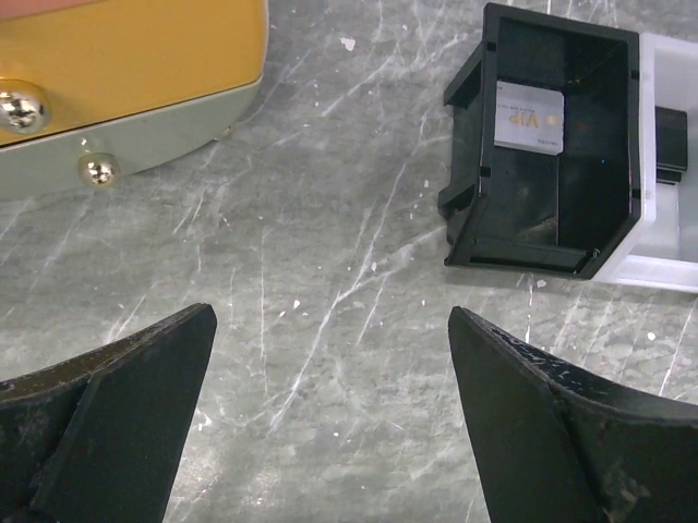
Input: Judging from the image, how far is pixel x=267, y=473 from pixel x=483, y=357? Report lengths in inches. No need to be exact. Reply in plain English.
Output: approx 10 inches
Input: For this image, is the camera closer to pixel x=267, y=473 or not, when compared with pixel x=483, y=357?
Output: No.
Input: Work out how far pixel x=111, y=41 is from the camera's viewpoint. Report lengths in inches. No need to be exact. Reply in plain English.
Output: Looks like 7 inches.
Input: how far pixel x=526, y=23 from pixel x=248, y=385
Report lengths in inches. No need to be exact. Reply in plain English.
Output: About 13 inches apart.
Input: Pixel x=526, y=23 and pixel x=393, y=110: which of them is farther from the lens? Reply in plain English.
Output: Pixel x=393, y=110, by depth.
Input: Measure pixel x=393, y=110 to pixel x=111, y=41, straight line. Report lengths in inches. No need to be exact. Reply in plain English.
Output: 9 inches
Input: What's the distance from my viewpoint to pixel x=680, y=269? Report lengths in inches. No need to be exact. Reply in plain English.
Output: 13 inches.
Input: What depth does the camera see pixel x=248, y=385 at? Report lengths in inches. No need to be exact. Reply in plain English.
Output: Its depth is about 12 inches.
